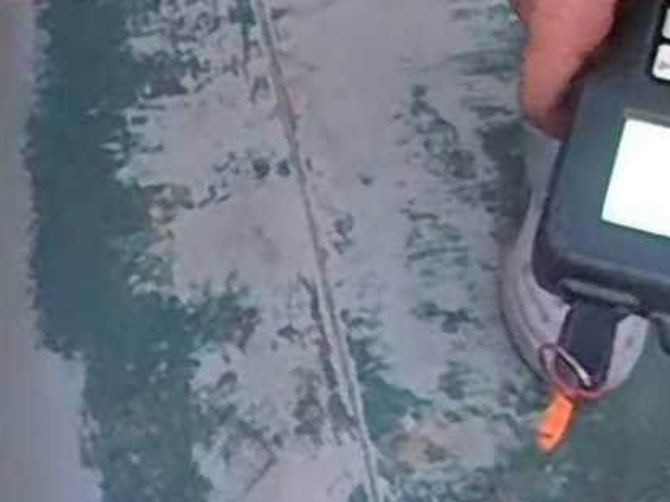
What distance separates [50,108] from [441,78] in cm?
36.8

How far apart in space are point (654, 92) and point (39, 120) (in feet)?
2.495

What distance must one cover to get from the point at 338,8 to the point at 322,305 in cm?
31.6

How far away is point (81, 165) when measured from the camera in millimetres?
982

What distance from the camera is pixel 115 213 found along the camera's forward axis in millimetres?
961

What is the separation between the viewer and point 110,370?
0.897 meters

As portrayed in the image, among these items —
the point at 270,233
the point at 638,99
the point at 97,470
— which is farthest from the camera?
the point at 270,233

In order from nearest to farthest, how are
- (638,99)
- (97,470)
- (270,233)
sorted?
(638,99) < (97,470) < (270,233)

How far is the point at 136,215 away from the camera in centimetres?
96.0

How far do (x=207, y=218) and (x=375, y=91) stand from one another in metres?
0.201

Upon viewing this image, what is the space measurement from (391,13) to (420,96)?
9.8 cm

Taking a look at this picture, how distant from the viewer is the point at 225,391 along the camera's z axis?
89.0cm

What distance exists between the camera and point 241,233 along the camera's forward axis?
3.119ft

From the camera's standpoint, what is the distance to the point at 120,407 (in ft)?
2.908

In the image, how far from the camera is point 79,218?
3.139ft

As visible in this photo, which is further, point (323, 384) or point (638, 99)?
point (323, 384)

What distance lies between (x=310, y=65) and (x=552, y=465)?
1.440 feet

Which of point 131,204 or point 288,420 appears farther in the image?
point 131,204

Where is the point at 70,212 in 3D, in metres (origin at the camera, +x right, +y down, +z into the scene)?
(-0.235, -0.034, 0.960)

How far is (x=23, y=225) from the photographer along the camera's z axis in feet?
3.133

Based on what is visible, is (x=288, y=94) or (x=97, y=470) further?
(x=288, y=94)

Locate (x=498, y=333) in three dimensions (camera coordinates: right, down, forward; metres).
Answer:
(0.138, 0.070, 0.901)

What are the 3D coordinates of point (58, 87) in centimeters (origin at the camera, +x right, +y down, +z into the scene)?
(-26.0, -15.4, 102.2)
